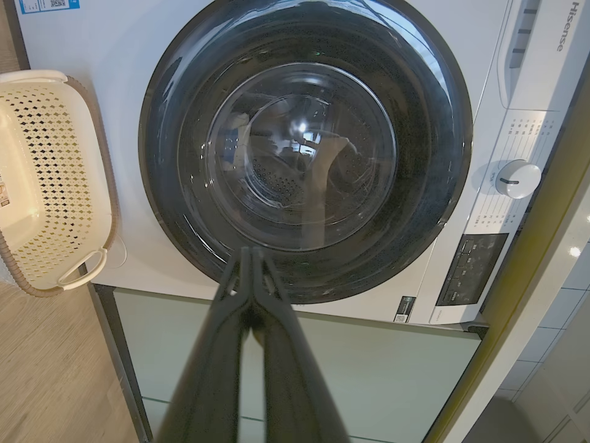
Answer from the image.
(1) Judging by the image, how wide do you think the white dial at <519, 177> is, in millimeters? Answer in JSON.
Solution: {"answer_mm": 56}
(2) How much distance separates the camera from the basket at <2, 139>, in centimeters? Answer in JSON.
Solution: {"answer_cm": 46.5}
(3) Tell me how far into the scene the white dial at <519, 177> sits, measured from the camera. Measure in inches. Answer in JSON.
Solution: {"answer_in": 15.9}
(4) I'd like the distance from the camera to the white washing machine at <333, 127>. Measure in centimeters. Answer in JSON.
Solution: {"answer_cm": 44.5}
